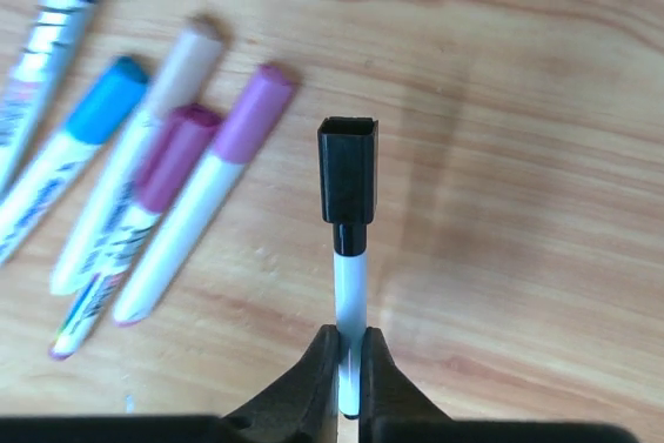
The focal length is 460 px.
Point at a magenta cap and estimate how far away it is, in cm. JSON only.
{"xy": [256, 111], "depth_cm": 13.5}
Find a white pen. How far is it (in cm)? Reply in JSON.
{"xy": [179, 81], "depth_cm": 13.5}
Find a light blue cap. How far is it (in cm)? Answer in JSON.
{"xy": [119, 88], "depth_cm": 13.8}
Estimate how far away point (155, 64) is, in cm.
14.3
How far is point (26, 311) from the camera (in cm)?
20.7
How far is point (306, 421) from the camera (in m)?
0.08
